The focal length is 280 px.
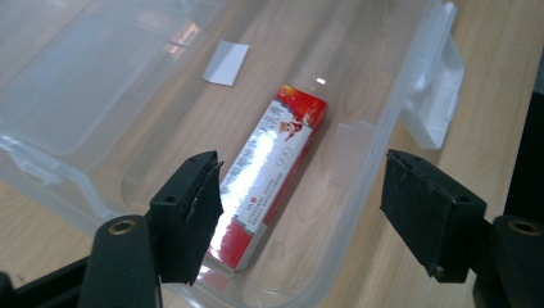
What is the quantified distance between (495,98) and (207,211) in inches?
10.52

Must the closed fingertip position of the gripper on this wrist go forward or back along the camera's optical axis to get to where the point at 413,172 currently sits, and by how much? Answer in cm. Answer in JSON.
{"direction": "back", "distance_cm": 2.9}

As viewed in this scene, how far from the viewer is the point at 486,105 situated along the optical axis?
0.770 feet

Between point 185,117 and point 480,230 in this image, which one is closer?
point 480,230

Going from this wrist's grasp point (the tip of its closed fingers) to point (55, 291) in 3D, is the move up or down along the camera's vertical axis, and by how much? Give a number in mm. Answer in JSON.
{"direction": "down", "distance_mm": 22}

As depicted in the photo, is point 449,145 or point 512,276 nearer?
point 512,276

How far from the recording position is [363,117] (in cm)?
24.2

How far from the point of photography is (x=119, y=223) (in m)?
0.070

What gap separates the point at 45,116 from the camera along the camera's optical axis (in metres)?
0.276

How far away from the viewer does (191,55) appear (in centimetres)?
28.8

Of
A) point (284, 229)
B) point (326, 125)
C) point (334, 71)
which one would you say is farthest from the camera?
point (334, 71)

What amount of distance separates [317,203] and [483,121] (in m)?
0.155

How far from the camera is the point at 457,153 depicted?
0.221 meters

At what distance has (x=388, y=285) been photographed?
0.189 meters

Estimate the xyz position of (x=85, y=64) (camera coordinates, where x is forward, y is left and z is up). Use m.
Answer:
(0.298, 0.202, 0.097)

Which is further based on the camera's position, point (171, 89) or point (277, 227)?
point (171, 89)

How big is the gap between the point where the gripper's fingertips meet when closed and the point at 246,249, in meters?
0.094

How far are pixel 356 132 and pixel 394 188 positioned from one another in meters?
0.148

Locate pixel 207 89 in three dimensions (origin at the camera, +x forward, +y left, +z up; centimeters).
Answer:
(26.9, 6.3, 6.3)

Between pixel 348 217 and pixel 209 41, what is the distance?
22.4 cm

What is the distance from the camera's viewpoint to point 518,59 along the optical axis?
24.9cm

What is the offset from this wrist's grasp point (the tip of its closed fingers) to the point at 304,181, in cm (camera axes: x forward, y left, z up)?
(11.0, -1.6, -1.4)

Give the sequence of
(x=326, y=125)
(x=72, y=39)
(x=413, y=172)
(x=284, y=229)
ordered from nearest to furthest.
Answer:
(x=413, y=172) → (x=284, y=229) → (x=326, y=125) → (x=72, y=39)

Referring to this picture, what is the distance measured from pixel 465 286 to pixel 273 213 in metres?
0.137

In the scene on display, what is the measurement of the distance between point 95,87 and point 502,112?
0.379 metres

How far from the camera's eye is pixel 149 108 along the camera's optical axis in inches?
10.50

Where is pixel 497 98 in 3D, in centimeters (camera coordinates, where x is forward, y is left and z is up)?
(23.7, -19.3, 4.8)
